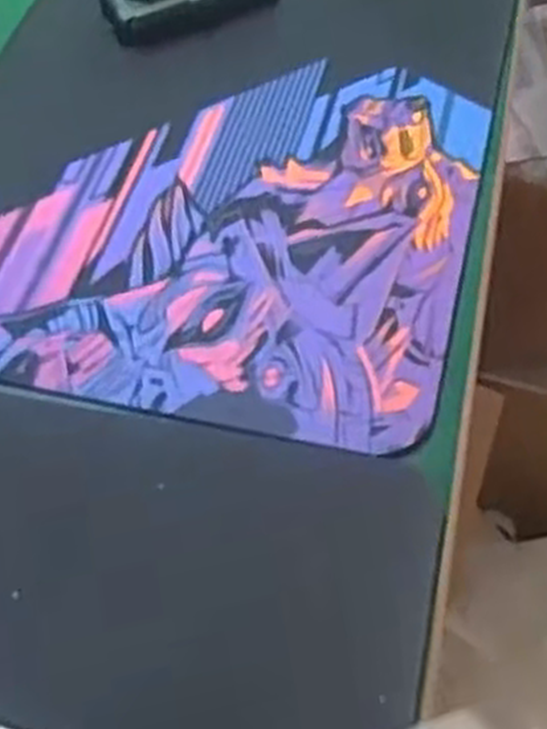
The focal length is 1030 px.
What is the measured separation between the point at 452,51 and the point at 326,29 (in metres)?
0.081

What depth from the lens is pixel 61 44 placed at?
0.602 meters

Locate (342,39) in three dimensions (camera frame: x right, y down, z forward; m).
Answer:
(0.042, -0.201, 0.616)

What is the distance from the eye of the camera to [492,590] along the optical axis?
3.034 feet

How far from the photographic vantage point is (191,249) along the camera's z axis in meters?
0.533

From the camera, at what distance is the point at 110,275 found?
0.528 meters

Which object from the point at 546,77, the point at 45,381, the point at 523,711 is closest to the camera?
the point at 45,381

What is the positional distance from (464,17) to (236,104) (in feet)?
0.516

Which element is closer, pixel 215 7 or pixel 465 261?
pixel 465 261

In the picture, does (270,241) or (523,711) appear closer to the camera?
(270,241)

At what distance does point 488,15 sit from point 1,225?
315mm

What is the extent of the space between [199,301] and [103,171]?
10.4cm

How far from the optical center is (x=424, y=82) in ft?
1.912

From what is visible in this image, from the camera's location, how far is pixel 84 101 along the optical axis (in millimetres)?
594

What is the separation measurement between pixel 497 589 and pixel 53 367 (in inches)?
21.85

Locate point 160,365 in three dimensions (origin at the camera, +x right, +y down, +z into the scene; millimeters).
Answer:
(-53, -1, 498)

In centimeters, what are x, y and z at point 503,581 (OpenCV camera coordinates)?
(20.5, 18.9, 93.0)

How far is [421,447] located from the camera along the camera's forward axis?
1.529ft

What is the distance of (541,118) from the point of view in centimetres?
99.6

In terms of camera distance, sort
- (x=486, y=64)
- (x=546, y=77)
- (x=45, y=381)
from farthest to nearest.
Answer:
1. (x=546, y=77)
2. (x=486, y=64)
3. (x=45, y=381)

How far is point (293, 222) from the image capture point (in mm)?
539

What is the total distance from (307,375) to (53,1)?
0.300 m

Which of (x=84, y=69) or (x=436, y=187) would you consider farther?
(x=84, y=69)
